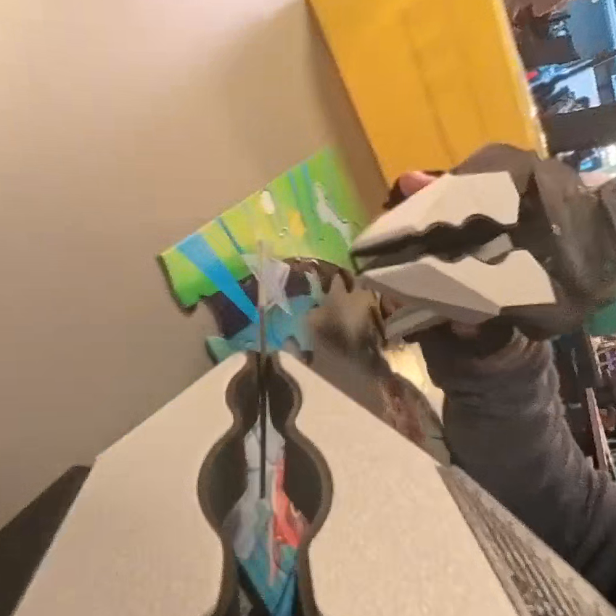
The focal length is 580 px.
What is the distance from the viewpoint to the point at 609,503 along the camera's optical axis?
45.5 cm

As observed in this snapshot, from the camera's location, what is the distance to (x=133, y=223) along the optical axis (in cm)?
18.6

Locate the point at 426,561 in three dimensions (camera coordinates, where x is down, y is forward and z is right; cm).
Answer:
(3.5, 7.5, 1.6)

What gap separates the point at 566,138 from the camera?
2.179 meters

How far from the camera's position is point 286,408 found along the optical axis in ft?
0.390

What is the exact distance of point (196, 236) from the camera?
0.216 metres

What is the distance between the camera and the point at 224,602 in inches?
2.63

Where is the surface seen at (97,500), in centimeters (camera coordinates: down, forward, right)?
(3.0, 8.3, -3.2)

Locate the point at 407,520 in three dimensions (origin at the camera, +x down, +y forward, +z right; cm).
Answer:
(3.2, 8.2, 1.4)

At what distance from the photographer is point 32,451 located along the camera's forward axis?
0.410ft

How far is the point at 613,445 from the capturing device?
4.670 m

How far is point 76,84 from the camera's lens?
0.602 ft
